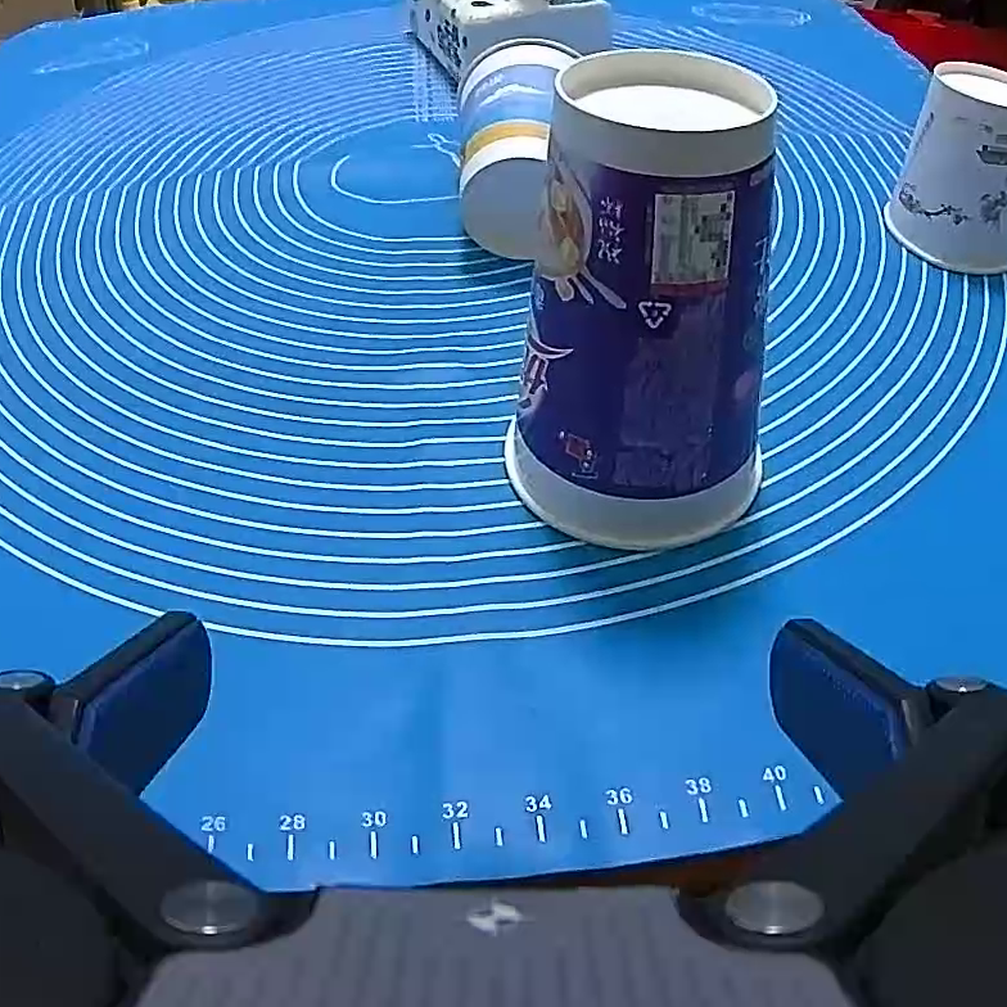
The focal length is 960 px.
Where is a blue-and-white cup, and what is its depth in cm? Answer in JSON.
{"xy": [507, 138], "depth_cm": 36.6}
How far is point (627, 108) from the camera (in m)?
0.216
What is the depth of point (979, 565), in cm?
26.3
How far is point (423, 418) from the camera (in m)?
0.318
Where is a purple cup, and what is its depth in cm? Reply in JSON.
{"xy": [644, 319], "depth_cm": 23.2}
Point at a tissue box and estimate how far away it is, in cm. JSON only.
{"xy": [495, 3], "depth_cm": 50.3}
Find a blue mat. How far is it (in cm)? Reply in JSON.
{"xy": [45, 396], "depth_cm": 33.0}
